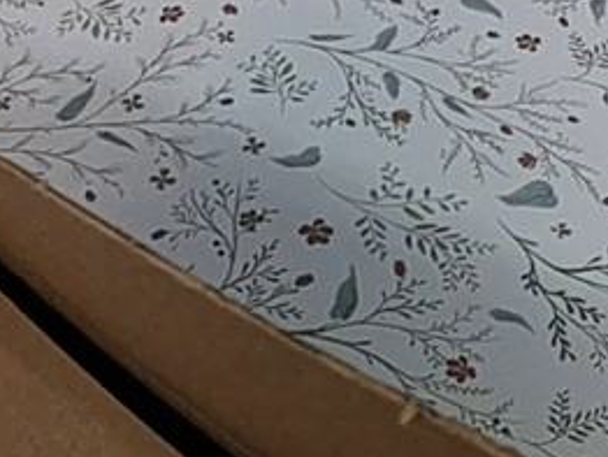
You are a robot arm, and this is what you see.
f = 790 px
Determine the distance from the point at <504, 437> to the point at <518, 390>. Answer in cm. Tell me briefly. The distance of the point at <504, 437> from the point at <518, 390> is about 2.5 cm.
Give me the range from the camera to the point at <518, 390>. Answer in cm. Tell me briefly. Seen from the camera, the point at <518, 390> lies at a depth of 36.5 cm.
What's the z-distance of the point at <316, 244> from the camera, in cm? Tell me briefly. The distance from the camera to the point at <316, 244> is 41.4 cm.
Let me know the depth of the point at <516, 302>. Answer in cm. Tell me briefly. The distance between the lens and the point at <516, 302> is 39.1 cm.
